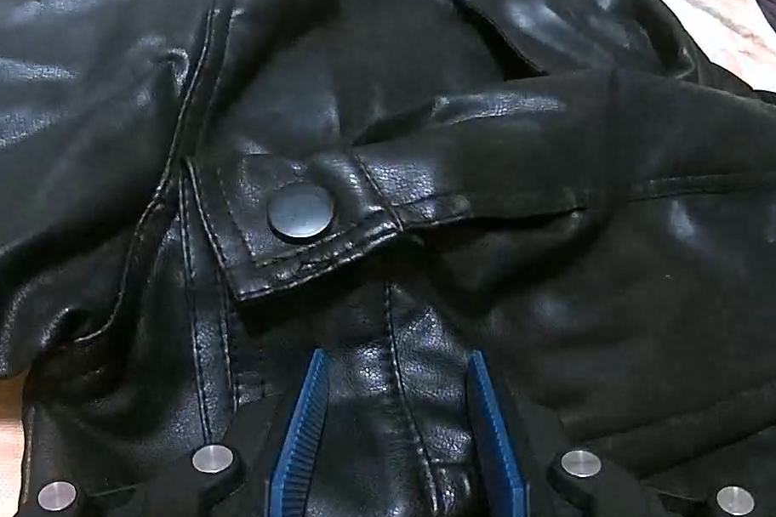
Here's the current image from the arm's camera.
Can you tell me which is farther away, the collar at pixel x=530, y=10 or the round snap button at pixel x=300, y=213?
The collar.
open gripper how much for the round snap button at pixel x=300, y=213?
Around 0.015 meters.
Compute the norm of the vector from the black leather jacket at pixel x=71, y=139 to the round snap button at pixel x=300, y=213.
Around 0.063 meters.
